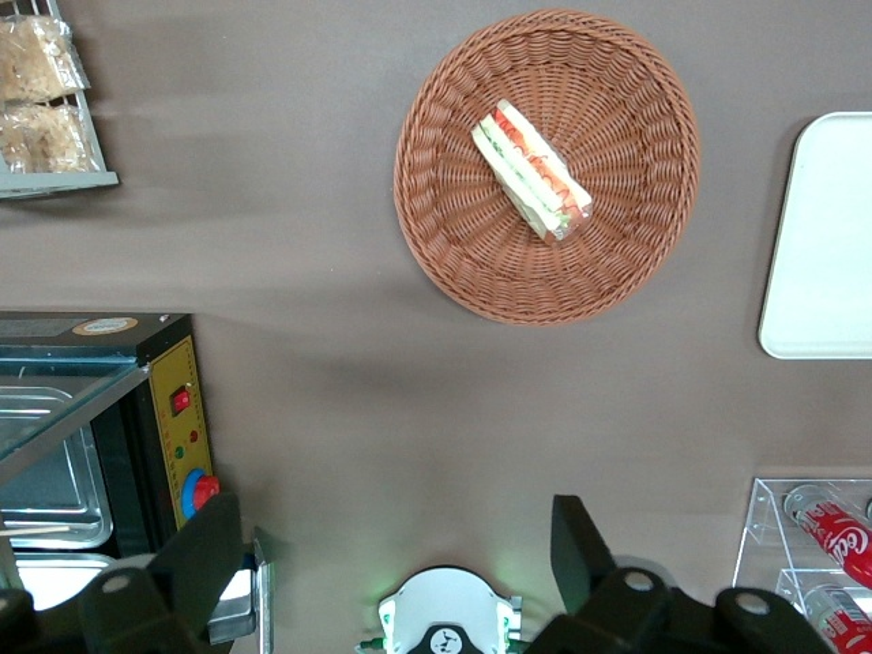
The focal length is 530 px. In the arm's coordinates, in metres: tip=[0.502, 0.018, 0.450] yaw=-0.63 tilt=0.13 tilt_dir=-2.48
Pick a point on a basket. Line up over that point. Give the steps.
Basket: at (463, 245)
Where the gripper would land: (438, 273)
Offset right in the picture ≈ 0.026 m
Offset up in the picture ≈ 0.022 m
Picture right, in the arm's axes = (cos(yaw), sin(yaw)) = (cos(-0.63), sin(-0.63)) = (0.808, -0.589)
Picture up, in the arm's axes = (-sin(yaw), cos(yaw)) = (0.589, 0.808)
Move = offset right × picture right + offset up × picture up = 0.026 × (0.808, -0.589) + 0.022 × (0.589, 0.808) = (0.034, 0.002) m
New position = tip + move = (0.502, 0.018) + (0.034, 0.002) = (0.536, 0.020) m
Length of the move = √(0.034² + 0.002²) = 0.034 m
Lined up to begin with (within 0.02 m)? 0.034 ≥ 0.02, so no
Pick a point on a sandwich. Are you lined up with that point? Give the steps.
Sandwich: at (532, 170)
Where the gripper would land: (438, 273)
Offset right in the picture ≈ 0.084 m
Offset up in the picture ≈ 0.100 m
Picture right, in the arm's axes = (cos(yaw), sin(yaw)) = (cos(-0.63), sin(-0.63)) = (0.808, -0.589)
Picture up, in the arm's axes = (-sin(yaw), cos(yaw)) = (0.589, 0.808)
Move = offset right × picture right + offset up × picture up = 0.084 × (0.808, -0.589) + 0.100 × (0.589, 0.808) = (0.127, 0.031) m
New position = tip + move = (0.502, 0.018) + (0.127, 0.031) = (0.629, 0.049) m
Length of the move = √(0.127² + 0.031²) = 0.131 m
Lined up (within 0.02 m)? 0.131 ≥ 0.02, so no
